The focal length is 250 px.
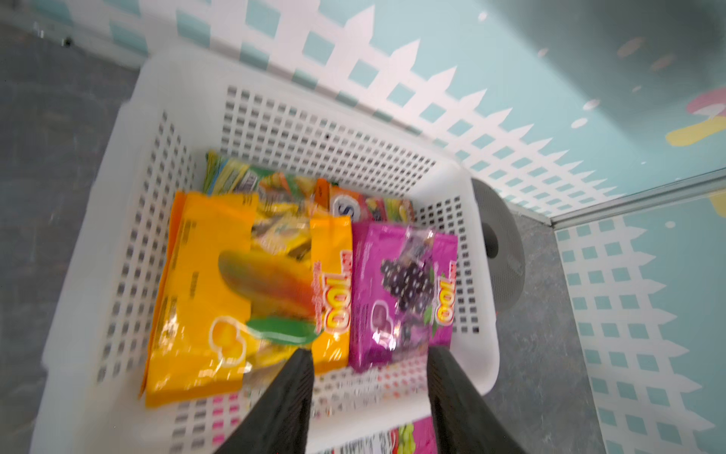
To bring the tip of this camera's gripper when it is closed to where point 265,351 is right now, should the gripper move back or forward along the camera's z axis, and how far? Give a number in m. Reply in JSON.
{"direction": "forward", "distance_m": 0.103}

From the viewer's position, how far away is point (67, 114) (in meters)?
0.23

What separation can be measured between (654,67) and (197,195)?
20.75 inches

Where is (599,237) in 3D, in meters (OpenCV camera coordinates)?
(0.622, 0.044, 0.677)

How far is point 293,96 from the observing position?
234 millimetres

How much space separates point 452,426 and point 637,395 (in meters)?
0.82

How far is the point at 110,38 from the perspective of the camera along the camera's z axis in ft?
0.91

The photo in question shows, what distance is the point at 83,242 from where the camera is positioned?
139 mm

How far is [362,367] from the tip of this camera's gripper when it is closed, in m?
0.16

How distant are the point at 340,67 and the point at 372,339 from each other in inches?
11.65

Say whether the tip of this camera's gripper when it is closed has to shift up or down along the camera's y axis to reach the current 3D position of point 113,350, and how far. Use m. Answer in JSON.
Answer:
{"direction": "down", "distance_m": 0.019}

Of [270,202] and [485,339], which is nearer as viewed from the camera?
[270,202]

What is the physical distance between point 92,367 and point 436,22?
1.210 ft

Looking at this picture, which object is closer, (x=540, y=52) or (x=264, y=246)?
(x=264, y=246)

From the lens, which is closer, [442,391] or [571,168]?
[442,391]

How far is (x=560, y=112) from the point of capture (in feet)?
1.25

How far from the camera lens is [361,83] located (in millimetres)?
335

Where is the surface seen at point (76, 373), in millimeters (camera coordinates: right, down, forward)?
(-145, 71, 126)

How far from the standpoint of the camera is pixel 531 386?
465 millimetres

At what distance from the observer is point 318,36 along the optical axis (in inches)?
11.02

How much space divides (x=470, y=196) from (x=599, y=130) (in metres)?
0.28

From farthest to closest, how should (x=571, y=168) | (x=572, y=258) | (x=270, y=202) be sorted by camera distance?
1. (x=572, y=258)
2. (x=571, y=168)
3. (x=270, y=202)

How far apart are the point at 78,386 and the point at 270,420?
13.9 cm

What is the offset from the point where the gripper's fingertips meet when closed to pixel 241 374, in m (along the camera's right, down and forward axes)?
(-0.094, 0.058, 0.095)

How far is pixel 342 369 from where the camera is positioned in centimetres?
24.8

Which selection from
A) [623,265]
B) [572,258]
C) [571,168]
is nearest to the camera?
[571,168]

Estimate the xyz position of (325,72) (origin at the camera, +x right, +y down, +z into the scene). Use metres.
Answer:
(-0.053, -0.174, 0.321)
